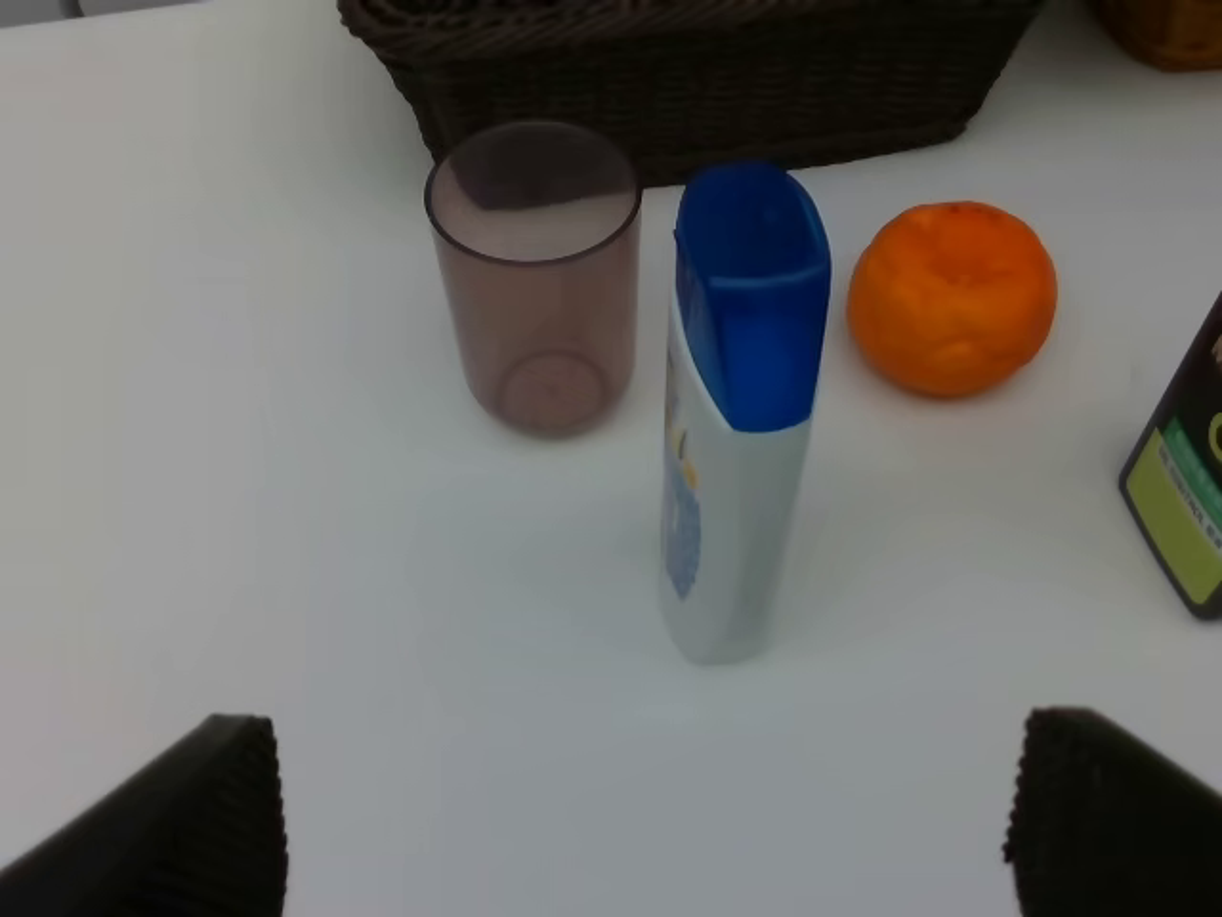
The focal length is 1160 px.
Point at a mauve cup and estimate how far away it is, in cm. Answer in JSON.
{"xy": [531, 205], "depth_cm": 40.9}
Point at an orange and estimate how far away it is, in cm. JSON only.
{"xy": [951, 291], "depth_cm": 41.0}
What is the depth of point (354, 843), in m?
0.351
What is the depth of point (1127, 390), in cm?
45.0
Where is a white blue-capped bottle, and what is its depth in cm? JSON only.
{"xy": [753, 276], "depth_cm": 25.5}
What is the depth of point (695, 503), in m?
0.314
